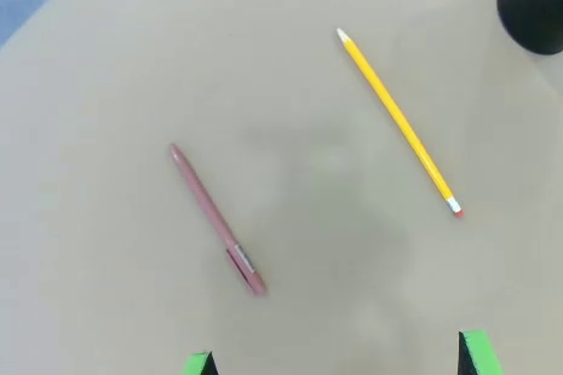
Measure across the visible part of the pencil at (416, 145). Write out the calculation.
Actual size: about 18.5 cm
Endpoints: (338, 28), (462, 214)
Size in pixels = sqrt((462 - 338)^2 + (214 - 28)^2) = 224 px
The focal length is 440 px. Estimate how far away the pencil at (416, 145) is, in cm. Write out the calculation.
Distance from the camera = focal length * actual size / size in pixels = 440 * 18.5 / 224 = 36.3 cm
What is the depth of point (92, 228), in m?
0.351
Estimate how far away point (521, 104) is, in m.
0.350
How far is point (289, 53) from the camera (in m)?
0.340
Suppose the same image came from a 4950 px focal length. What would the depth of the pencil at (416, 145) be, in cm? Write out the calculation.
Distance from the camera = focal length * actual size / size in pixels = 4950 * 18.5 / 224 = 408.8 cm
